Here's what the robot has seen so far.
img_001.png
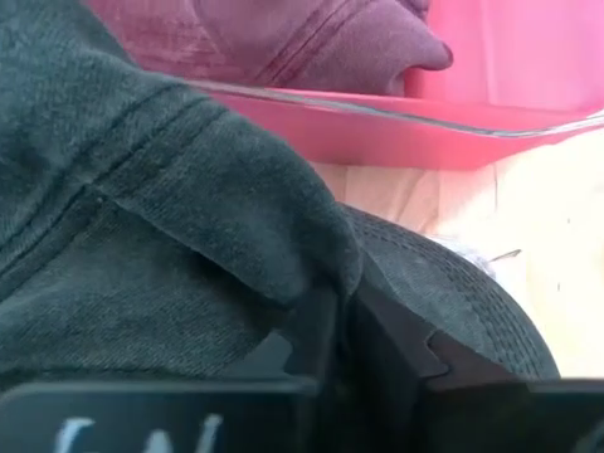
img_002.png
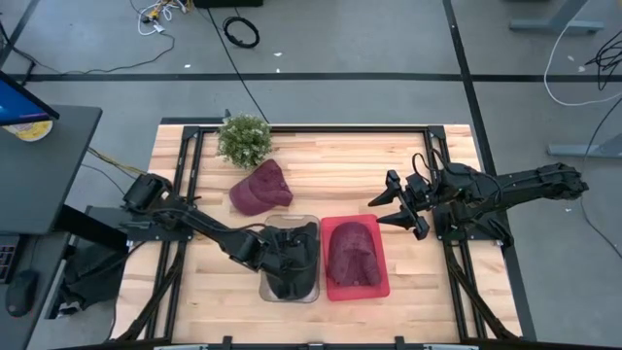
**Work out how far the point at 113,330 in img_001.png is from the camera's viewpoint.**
0.095 m

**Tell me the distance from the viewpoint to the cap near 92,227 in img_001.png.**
0.101 m

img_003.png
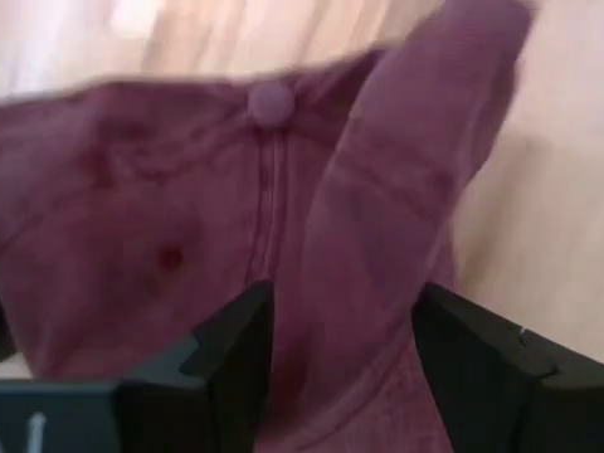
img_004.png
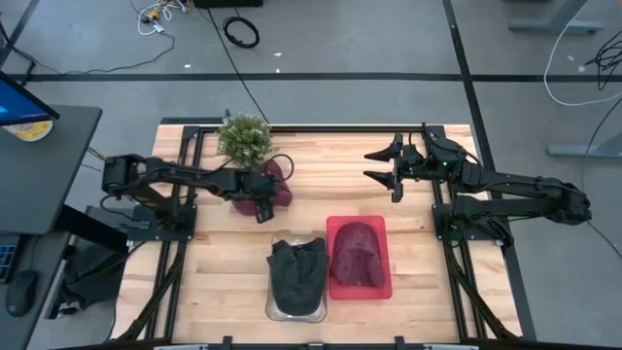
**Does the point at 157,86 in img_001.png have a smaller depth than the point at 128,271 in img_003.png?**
yes

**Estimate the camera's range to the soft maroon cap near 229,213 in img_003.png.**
0.145 m

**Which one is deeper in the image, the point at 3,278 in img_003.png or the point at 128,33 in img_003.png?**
the point at 128,33 in img_003.png

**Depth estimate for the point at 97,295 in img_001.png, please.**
0.096 m

